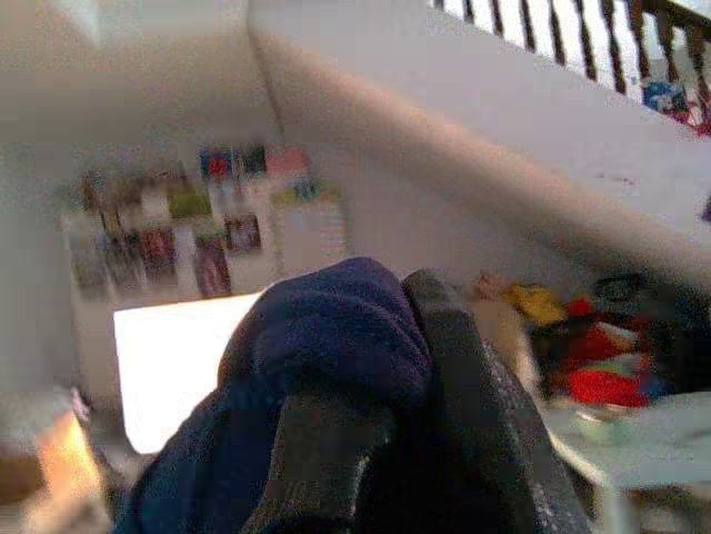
Depth reading at the point at x=206, y=505?

7.5 cm

the camera and the point at x=397, y=362 less than 3 cm apart?

No

Give the 3D distance separating the point at x=253, y=376 and the point at x=206, y=505.

2.5 cm

Depth of the point at x=307, y=336 from the viewer?

6.2 cm

